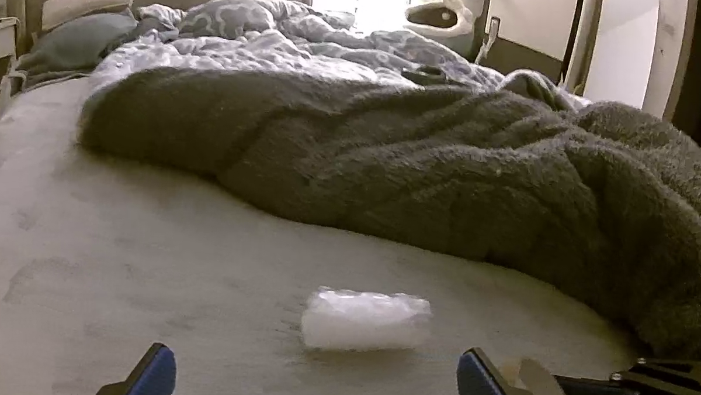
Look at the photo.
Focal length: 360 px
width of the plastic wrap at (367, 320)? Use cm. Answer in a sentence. In reality, the plastic wrap at (367, 320) is 3.1cm wide.
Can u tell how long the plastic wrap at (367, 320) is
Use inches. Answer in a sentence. The longest side of the plastic wrap at (367, 320) is approximately 2.7in.
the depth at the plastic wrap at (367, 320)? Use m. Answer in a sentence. The camera sees the plastic wrap at (367, 320) at a depth of 0.175m.
